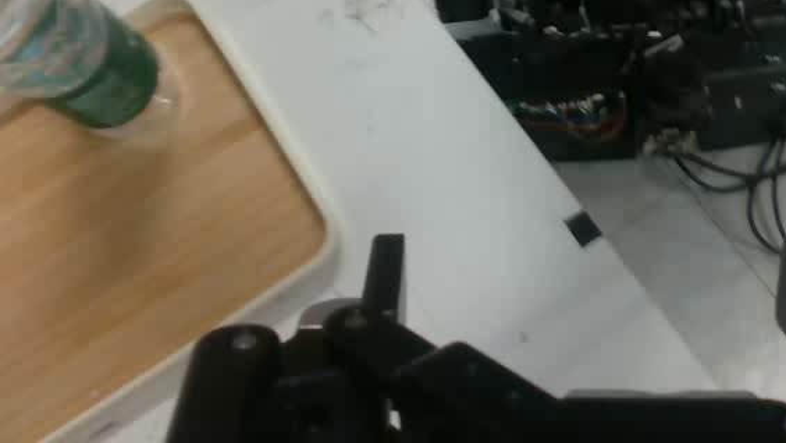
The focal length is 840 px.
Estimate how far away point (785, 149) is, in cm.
112.2
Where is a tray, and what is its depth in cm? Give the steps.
Pixel: (139, 248)
Endpoints: (18, 110), (180, 349)
Span in the image = √((180 − 18)² + (349 − 110)²) = 289 px
Actual span ≈ 17.3 cm
Distance from the camera = focal length × actual span ÷ span in the image = 840 × 17.3 ÷ 289 = 50.3 cm
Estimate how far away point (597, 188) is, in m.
1.127
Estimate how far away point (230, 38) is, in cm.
50.9
